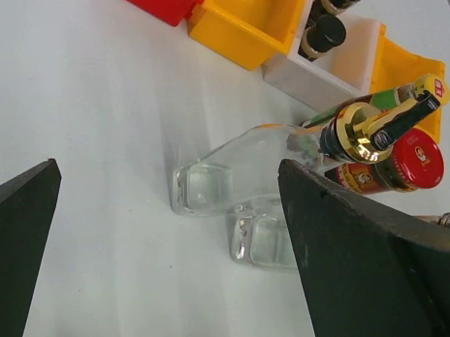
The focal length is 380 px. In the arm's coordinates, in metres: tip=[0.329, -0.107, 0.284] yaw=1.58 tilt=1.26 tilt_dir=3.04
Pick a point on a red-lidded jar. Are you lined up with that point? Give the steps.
Red-lidded jar: at (413, 167)
Spot straight below the gripper: (86, 230)
Offset right in the picture ≈ 0.312 m
Offset up in the picture ≈ 0.059 m
Picture right, in the arm's axes = (cos(yaw), sin(yaw)) = (cos(1.58), sin(1.58)) = (-0.009, 1.000)
Picture up, in the arm's axes = (-sin(yaw), cos(yaw)) = (-1.000, -0.009)
Move = offset right * picture right + offset up * picture up = 0.312 * (-0.009, 1.000) + 0.059 * (-1.000, -0.009) = (-0.062, 0.311) m
New position = tip + move = (0.329, -0.107) + (-0.062, 0.311) = (0.267, 0.204) m
Distance to move = sqrt((-0.062)^2 + 0.311^2) = 0.317 m
Lined up (within 0.02 m)? 0.317 >= 0.02, so no
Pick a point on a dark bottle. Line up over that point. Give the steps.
Dark bottle: at (327, 34)
Spot straight below the gripper: (86, 230)
Offset right in the picture ≈ 0.252 m
Offset up in the picture ≈ 0.222 m
Picture right, in the arm's axes = (cos(yaw), sin(yaw)) = (cos(1.58), sin(1.58)) = (-0.009, 1.000)
Picture up, in the arm's axes = (-sin(yaw), cos(yaw)) = (-1.000, -0.009)
Move = offset right * picture right + offset up * picture up = 0.252 * (-0.009, 1.000) + 0.222 * (-1.000, -0.009) = (-0.224, 0.250) m
New position = tip + move = (0.329, -0.107) + (-0.224, 0.250) = (0.105, 0.143) m
Distance to move = sqrt((-0.224)^2 + 0.250^2) = 0.336 m
Lined up already (within 0.02 m)? 0.336 >= 0.02, so no
